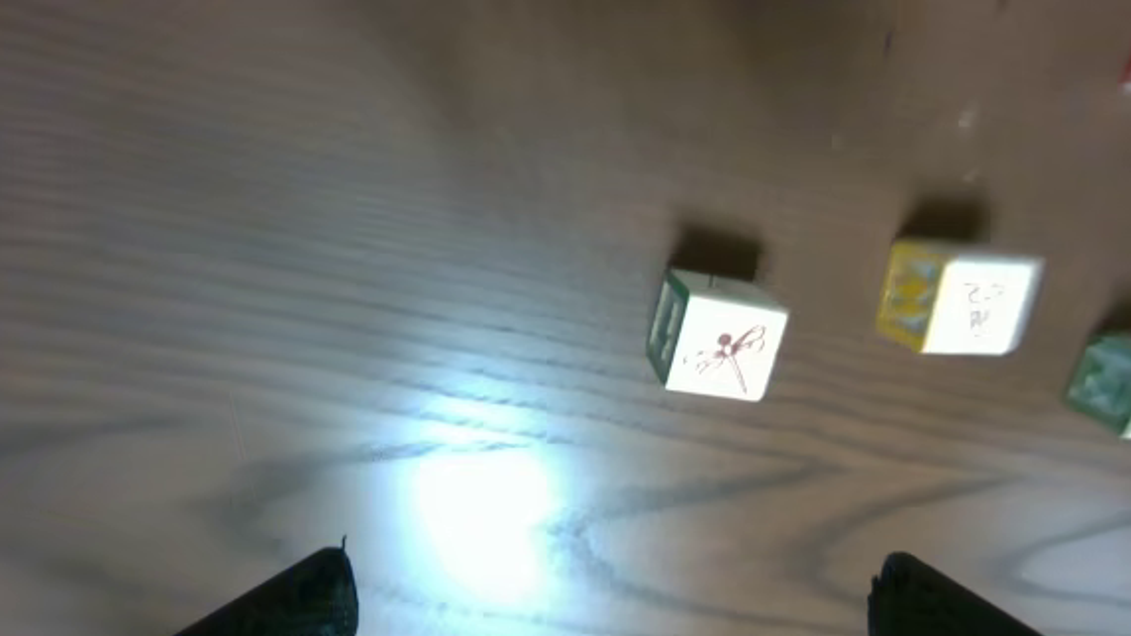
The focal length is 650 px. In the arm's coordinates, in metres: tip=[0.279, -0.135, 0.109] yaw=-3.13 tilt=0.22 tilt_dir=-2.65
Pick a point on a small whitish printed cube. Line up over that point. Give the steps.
Small whitish printed cube: pixel (718, 329)
Spot straight below the gripper: (538, 335)
Error right in the picture: about 0.045 m
Error up in the picture: about 0.011 m
Picture right, in the arm's axes = (cos(yaw), sin(yaw)) = (cos(-3.13), sin(-3.13)) = (-1.000, -0.012)
Picture up, in the arm's axes = (-sin(yaw), cos(yaw)) = (0.012, -1.000)
Move = error right * picture right + error up * picture up = 0.045 * (-1.000, -0.012) + 0.011 * (0.012, -1.000) = (-0.045, -0.012) m
Goal = tip + move = (0.279, -0.135) + (-0.045, -0.012) = (0.234, -0.147) m
Length of the move = sqrt((-0.045)^2 + (-0.012)^2) = 0.047 m
Lined up before moving (within 0.02 m)? 0.047 >= 0.02, so no
